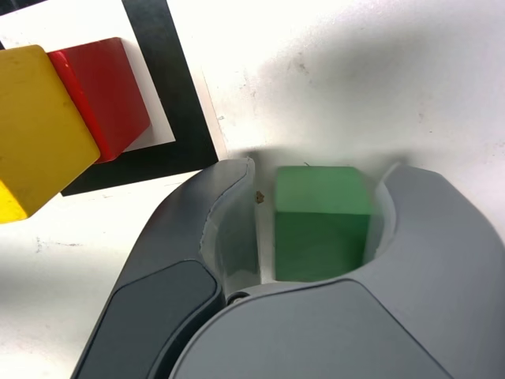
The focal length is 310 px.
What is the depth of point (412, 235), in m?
0.07
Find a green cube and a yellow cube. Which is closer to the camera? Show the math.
Green cube: at (321, 220), depth ≈ 11.6 cm
Yellow cube: at (32, 134), depth ≈ 8.7 cm
Compare the depths: 8.7 < 11.6
Answer: yellow cube
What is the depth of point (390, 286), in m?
0.06
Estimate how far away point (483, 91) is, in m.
0.13
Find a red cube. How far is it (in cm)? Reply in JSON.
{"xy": [102, 95], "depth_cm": 11.4}
